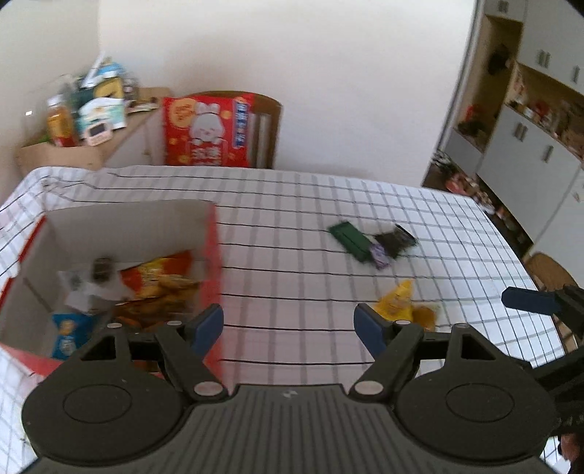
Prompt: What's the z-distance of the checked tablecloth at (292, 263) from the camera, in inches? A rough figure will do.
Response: 16 in

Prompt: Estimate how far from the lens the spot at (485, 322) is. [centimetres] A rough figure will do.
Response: 35 cm

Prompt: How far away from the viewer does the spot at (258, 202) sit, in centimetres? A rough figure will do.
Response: 50 cm

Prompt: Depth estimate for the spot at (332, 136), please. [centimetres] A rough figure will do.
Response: 115 cm

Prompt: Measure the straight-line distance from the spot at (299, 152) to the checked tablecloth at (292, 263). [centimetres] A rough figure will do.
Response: 91 cm

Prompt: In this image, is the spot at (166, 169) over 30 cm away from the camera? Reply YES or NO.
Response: YES

